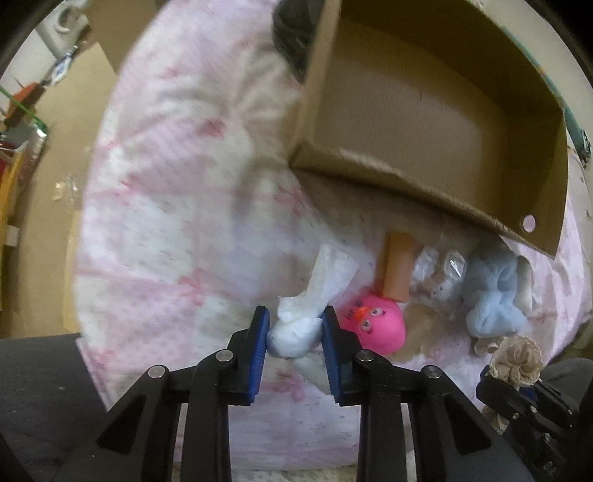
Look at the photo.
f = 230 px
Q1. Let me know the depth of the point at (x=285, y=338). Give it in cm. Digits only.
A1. 10.1

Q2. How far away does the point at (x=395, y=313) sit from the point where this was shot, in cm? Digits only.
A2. 12.2

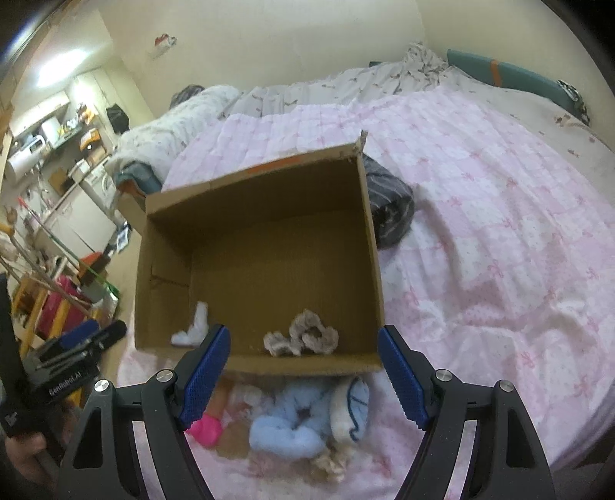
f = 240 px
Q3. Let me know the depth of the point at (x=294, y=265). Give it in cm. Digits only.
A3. 29.2

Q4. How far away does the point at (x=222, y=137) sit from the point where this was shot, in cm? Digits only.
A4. 67.5

